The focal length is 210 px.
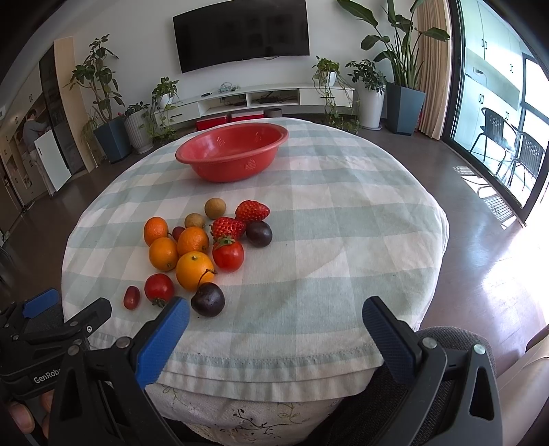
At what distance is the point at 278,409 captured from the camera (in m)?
0.12

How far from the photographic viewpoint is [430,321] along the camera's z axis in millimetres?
599

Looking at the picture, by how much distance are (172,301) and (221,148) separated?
37.9 centimetres

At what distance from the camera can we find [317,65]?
1.48 m

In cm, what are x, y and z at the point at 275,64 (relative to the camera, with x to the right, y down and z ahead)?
(-0.1, -181.1, 163.8)

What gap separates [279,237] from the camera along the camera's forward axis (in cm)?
23.9

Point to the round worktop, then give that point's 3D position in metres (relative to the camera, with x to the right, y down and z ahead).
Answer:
(343,213), at (0.088, -0.032, 0.259)

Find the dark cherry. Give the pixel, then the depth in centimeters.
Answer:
(208, 299), 16.4 centimeters

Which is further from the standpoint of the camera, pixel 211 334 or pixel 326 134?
pixel 326 134

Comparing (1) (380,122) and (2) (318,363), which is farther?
(1) (380,122)

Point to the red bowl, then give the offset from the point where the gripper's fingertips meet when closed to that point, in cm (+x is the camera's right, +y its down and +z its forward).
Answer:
[232,156], offset (-5.9, -14.6, 13.3)

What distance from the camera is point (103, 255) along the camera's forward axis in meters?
0.24

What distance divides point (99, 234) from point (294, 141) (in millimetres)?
439

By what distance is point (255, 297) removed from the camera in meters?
0.19

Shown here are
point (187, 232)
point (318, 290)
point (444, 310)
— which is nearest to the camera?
point (318, 290)

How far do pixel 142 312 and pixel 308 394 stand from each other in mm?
176

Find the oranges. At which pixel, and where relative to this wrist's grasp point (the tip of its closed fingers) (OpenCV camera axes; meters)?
(195, 270), offset (-0.073, -0.008, 0.048)

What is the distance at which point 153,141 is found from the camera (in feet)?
6.34

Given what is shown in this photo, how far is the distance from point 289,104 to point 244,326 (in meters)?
2.07

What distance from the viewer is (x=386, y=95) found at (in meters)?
1.61

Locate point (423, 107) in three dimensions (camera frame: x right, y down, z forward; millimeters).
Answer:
(1704, -1500, 1599)
